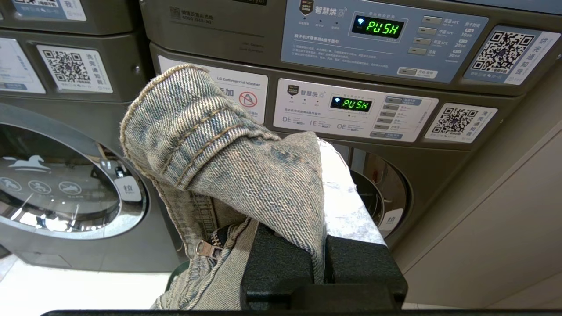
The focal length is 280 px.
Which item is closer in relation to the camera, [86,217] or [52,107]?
[52,107]

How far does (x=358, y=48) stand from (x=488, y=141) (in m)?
0.441

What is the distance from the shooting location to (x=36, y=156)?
701mm

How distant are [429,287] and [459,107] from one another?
878 mm

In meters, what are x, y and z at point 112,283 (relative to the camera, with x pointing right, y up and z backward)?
(-0.677, -0.505, -1.155)

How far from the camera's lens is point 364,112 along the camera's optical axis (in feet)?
1.705

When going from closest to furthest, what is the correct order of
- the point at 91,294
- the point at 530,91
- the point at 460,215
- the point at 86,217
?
the point at 530,91, the point at 460,215, the point at 86,217, the point at 91,294

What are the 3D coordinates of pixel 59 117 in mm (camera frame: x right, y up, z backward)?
(-458, 84, -595)

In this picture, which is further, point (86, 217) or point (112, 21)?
point (86, 217)

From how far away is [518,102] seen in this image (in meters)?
0.518

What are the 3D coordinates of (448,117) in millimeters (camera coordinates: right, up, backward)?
(311, 76, -532)

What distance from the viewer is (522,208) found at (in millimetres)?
706

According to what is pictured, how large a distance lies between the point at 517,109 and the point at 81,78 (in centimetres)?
85.7

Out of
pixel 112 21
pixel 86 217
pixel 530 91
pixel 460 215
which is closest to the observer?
pixel 112 21

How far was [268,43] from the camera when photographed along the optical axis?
0.438 metres

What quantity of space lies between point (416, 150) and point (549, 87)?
255mm

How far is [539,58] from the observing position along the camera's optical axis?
0.454 meters

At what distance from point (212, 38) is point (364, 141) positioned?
1.103 ft

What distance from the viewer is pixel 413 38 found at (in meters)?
0.418

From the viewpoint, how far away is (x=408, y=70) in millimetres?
455

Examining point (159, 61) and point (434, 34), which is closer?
point (434, 34)

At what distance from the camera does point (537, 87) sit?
1.788ft

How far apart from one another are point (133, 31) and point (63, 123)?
274 millimetres
